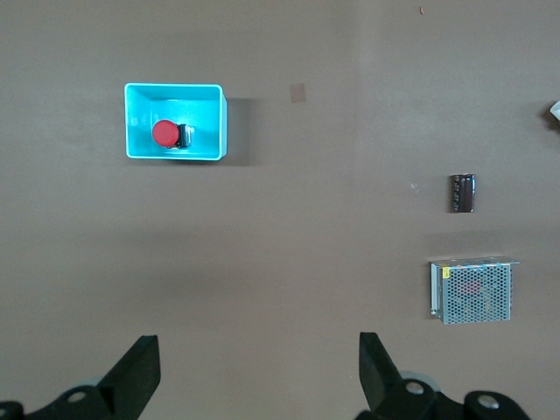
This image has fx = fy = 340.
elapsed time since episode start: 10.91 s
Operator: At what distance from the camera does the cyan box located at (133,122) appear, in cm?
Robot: 51.6 cm.
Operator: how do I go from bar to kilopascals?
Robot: Multiply the value in bar by 100 to get kilopascals.
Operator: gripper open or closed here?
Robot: Open, fingers wide apart
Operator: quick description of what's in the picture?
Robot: A view down onto a plain grey-brown surface with a bright blue bin holding a red-topped item, a dark cylinder, a perforated metal box, part of a light object at the right edge, and two black gripper fingers at the bottom.
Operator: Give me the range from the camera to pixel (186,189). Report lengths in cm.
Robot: 57.9 cm.
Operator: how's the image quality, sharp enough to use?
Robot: Yes, it's reasonably sharp and evenly lit, with soft shadows beside the objects.
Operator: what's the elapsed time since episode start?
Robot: It's 10.91 s since the episode started.
